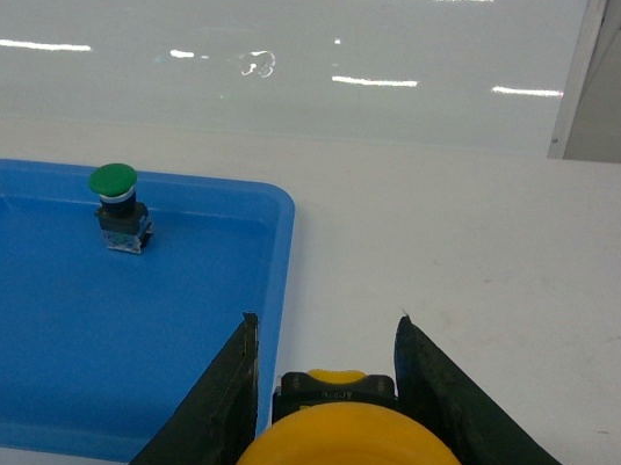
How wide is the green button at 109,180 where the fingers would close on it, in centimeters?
I'd estimate 3.8 cm.
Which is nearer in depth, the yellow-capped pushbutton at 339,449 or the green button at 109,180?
That's the yellow-capped pushbutton.
